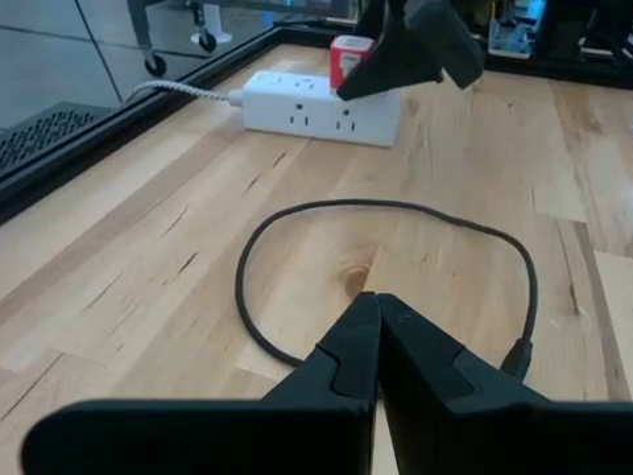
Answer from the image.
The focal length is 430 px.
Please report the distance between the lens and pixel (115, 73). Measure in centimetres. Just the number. 247.5
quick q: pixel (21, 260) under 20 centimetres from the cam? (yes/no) no
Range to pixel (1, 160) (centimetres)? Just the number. 63.8
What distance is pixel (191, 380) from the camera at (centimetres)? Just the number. 18.9
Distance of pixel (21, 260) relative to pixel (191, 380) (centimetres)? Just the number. 13.8
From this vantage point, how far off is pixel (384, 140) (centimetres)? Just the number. 36.2
